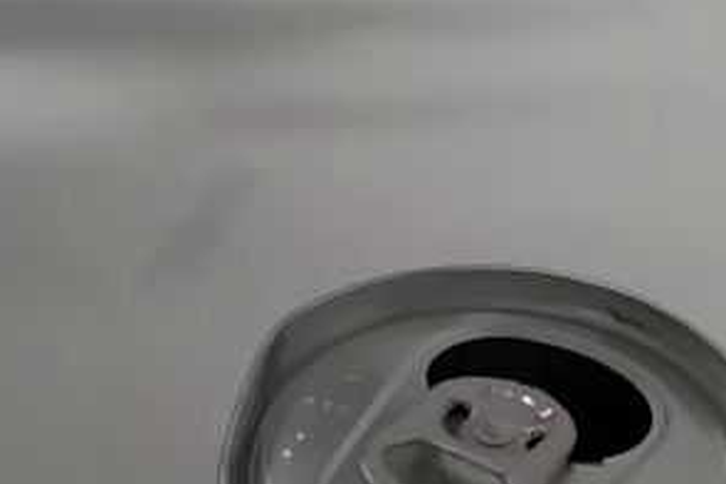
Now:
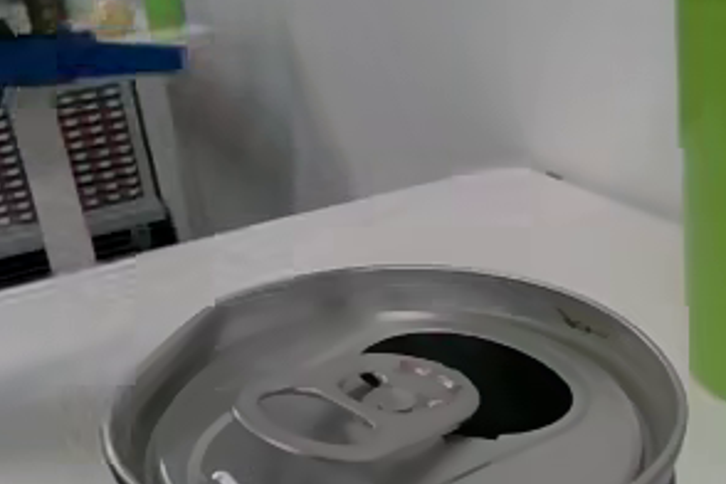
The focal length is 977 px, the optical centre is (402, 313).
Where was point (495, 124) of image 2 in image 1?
out of view
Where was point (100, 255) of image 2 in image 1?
out of view
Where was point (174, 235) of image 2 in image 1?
out of view
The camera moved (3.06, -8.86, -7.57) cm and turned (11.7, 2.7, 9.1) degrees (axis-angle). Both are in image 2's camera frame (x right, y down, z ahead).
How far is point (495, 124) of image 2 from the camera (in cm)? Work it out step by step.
Match in image 1: out of view, so can't triangulate
Estimated depth ≈ 105.5 cm
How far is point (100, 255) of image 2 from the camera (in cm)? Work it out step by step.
Match in image 1: out of view, so can't triangulate
Estimated depth ≈ 330.9 cm
